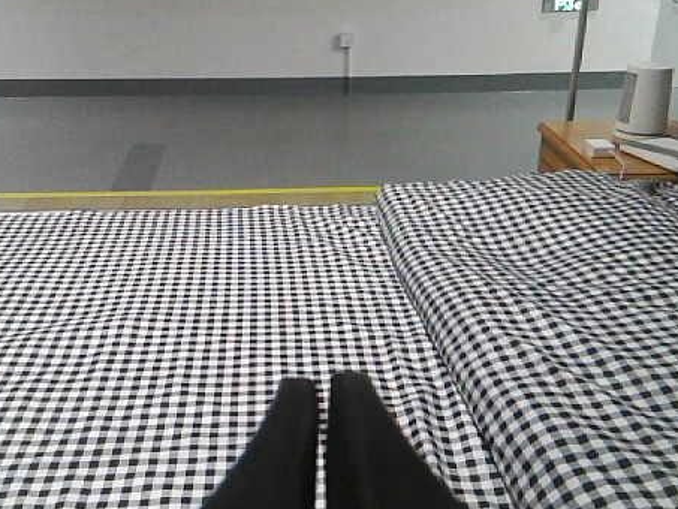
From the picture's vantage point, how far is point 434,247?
3.833 feet

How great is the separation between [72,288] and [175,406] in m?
0.36

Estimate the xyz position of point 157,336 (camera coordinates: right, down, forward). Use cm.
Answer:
(-24.8, 11.2, 101.4)

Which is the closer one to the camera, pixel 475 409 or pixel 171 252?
pixel 475 409

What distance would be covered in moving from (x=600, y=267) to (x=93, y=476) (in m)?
0.72

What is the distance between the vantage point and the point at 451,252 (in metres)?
1.14

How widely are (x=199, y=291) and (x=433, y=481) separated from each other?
1.07m

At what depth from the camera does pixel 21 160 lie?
321.6cm

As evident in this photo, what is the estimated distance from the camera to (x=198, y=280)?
3.819ft

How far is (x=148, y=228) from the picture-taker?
4.459 feet

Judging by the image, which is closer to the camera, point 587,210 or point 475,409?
point 475,409

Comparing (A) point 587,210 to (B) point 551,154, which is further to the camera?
(B) point 551,154

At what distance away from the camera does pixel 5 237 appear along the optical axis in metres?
1.32

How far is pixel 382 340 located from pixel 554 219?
1.299 feet

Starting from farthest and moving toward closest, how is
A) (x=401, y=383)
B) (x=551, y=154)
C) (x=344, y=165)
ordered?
1. (x=344, y=165)
2. (x=551, y=154)
3. (x=401, y=383)

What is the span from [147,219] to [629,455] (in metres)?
0.98

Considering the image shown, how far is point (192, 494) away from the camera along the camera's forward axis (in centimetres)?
73.9

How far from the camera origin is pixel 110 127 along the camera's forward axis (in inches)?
144.31

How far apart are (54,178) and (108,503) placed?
253.1cm

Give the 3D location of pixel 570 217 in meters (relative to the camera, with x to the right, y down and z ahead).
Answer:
(0.376, -0.060, 1.216)

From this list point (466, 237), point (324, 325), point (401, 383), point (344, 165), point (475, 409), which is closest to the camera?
point (475, 409)

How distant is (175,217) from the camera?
1.42 metres

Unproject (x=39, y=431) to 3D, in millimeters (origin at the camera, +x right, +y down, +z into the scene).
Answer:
(-330, 196, 822)
